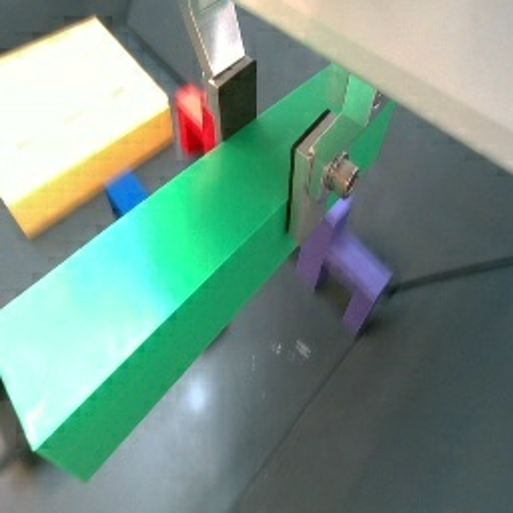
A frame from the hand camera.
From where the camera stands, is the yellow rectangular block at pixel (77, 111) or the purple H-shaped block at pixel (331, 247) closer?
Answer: the purple H-shaped block
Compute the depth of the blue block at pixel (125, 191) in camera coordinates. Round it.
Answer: 40 centimeters
